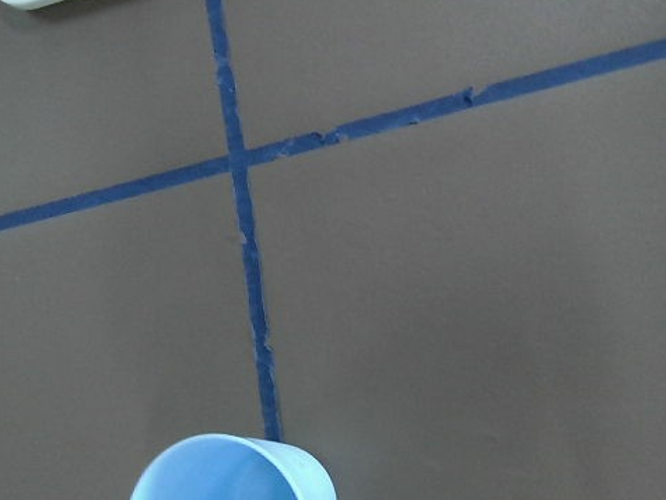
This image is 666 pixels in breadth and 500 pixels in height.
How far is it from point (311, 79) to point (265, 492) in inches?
8.68

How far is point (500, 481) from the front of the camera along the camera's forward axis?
0.978ft

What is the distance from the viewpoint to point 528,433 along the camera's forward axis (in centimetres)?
29.9

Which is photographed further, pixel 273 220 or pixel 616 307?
pixel 273 220

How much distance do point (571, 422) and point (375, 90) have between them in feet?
0.63

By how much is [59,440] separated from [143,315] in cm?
8.6

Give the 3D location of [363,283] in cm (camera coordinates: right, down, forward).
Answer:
(1.5, 1.7, 33.2)

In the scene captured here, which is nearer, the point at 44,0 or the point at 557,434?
the point at 557,434

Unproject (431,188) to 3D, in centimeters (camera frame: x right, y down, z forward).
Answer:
(5.0, -3.1, 33.3)

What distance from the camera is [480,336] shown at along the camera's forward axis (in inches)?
12.32

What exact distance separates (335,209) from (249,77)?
9.5 cm

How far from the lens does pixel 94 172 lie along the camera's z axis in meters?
0.39

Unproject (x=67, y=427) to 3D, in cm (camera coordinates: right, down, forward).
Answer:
(-15.0, 10.1, 35.7)

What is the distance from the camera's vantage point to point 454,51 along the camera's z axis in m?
0.34

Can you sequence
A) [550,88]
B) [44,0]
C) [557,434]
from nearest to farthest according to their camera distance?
1. [557,434]
2. [550,88]
3. [44,0]

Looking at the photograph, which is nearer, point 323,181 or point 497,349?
point 497,349

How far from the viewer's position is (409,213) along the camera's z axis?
333mm

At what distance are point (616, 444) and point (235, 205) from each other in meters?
0.22

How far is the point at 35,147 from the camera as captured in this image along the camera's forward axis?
15.76 inches

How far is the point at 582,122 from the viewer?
1.054 feet

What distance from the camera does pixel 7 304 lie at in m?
0.38

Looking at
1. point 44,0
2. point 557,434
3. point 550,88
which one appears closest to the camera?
point 557,434

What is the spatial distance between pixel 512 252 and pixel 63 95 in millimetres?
286
